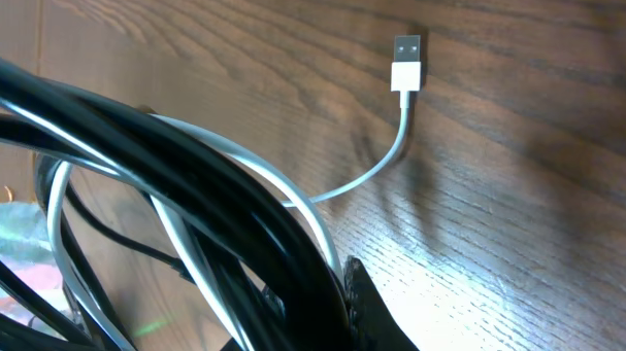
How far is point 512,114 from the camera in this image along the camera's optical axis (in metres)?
0.14

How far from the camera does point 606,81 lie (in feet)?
0.39

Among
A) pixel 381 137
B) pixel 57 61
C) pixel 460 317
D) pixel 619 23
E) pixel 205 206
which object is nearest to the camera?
pixel 205 206

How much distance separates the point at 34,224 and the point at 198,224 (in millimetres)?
1041

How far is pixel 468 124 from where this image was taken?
0.15 m

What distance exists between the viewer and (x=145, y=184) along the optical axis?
0.06 m

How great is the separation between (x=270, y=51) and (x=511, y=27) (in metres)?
0.15

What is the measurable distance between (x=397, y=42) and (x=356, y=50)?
0.088 ft

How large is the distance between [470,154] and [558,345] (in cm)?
8.3

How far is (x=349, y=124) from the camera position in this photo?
7.56 inches

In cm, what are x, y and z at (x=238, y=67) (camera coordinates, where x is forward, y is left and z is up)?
(25.6, 5.7, 8.3)

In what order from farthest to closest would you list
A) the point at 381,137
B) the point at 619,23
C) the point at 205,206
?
1. the point at 381,137
2. the point at 619,23
3. the point at 205,206

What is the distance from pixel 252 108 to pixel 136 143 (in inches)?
7.52

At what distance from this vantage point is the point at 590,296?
4.88 inches

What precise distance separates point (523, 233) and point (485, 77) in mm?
68

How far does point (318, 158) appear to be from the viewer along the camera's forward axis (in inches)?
8.20

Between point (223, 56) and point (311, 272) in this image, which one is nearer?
point (311, 272)

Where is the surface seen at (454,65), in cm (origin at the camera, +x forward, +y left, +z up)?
(15.3, -6.5, 5.0)

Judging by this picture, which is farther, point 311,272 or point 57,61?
point 57,61

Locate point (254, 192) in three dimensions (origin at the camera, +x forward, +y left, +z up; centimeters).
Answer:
(6.8, 1.2, -0.4)

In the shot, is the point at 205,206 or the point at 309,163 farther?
the point at 309,163

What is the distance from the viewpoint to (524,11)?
0.441 feet

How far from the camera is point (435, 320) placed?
0.16 metres
